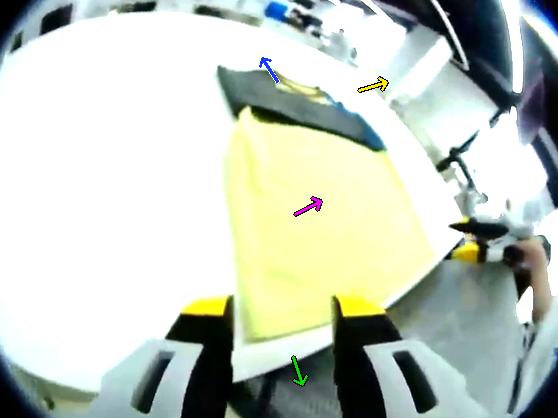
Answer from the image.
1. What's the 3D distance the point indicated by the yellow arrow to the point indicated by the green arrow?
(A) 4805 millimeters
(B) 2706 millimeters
A
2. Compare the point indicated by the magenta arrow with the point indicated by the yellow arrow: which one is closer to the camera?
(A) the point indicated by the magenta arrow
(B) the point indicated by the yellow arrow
A
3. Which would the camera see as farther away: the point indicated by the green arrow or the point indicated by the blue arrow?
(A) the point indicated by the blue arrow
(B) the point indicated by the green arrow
A
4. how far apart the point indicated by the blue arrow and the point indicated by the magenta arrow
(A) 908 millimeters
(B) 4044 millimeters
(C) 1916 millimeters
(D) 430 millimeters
D
